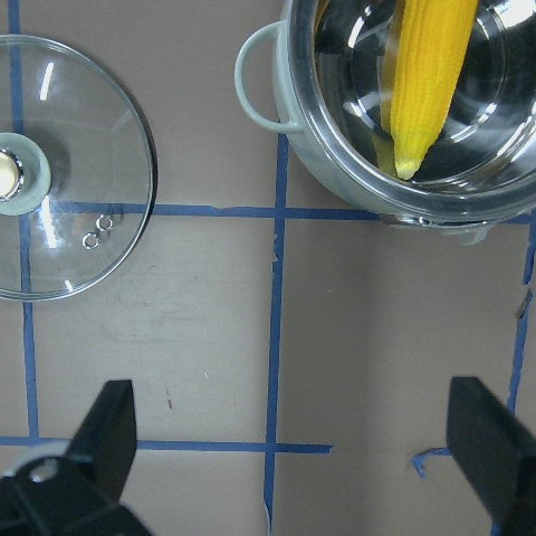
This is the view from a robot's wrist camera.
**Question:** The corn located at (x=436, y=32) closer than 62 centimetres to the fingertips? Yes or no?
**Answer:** Yes.

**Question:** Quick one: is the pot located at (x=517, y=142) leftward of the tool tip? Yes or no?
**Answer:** No.

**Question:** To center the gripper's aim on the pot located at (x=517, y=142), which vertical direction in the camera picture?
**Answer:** up

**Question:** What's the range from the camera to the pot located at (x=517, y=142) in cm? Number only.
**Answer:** 41.5

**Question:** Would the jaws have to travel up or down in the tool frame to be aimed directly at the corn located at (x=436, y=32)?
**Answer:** up

